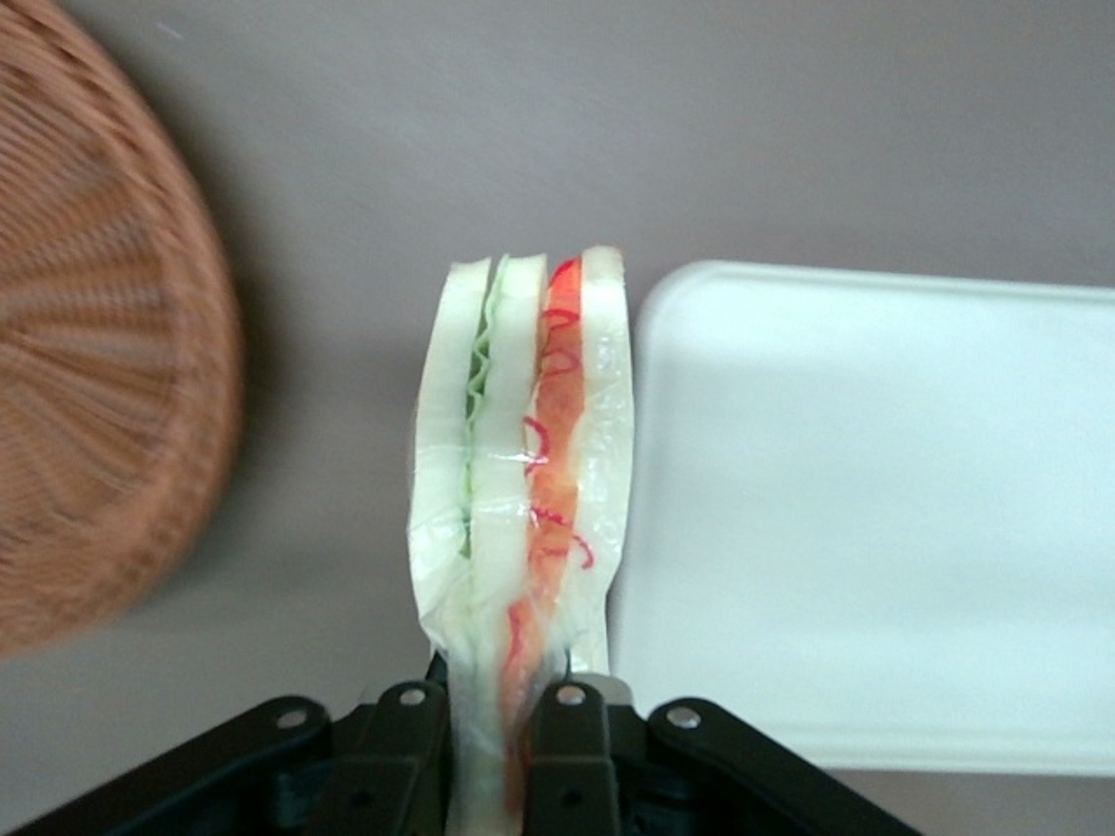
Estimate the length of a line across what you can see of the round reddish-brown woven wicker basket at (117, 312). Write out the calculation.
Physical size ~ 20.8 cm
Opposite edges: (120, 74), (120, 612)
Size in pixels = 612 - 74 = 538 px
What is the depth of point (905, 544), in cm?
34.6
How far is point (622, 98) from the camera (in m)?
0.290
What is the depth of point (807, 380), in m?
0.322
